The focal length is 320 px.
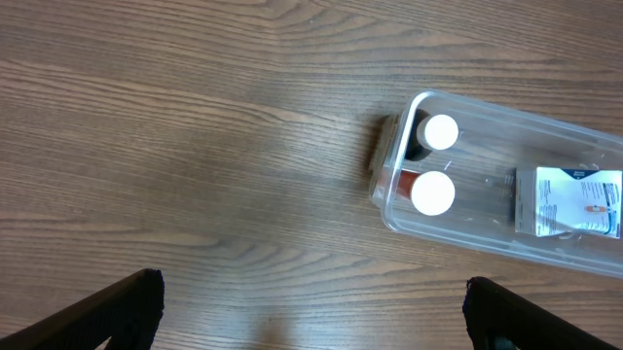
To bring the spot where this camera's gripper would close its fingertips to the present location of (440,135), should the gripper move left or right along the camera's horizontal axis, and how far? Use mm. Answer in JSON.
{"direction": "right", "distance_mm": 108}

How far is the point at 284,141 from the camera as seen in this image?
14.49 inches

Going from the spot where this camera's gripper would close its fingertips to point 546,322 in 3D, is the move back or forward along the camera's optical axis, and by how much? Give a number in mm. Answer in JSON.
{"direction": "back", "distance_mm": 30}

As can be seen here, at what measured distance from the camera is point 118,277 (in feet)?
1.189

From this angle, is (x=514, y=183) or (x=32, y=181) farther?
(x=514, y=183)

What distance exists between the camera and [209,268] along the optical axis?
37.2cm

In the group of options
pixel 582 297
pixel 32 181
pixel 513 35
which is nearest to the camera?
pixel 32 181

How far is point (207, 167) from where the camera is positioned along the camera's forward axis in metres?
0.362

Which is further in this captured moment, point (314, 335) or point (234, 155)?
point (314, 335)

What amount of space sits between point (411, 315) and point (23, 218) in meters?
0.468

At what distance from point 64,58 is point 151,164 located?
0.144m

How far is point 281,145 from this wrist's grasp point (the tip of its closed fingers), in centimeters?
28.4

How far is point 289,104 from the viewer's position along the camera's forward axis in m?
0.365

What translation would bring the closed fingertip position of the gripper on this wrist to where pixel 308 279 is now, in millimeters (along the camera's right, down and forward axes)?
(-5, 92, 289)

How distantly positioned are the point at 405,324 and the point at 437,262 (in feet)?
0.291

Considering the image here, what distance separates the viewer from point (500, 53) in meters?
0.384

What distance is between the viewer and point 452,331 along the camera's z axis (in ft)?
1.340

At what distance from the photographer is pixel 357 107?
1.223 ft

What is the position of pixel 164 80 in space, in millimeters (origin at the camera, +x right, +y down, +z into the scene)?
(-166, -107, 350)

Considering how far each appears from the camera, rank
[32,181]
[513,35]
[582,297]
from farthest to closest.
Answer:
[582,297] > [513,35] > [32,181]

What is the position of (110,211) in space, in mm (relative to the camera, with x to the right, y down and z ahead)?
(-230, 40, 356)

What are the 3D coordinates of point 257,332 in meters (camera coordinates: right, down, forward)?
(-0.068, 0.190, 0.383)

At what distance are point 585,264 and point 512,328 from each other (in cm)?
35.7

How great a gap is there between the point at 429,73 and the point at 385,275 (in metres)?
0.253

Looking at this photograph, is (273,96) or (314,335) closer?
(273,96)

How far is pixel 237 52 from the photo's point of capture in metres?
0.355

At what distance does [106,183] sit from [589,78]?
600 mm
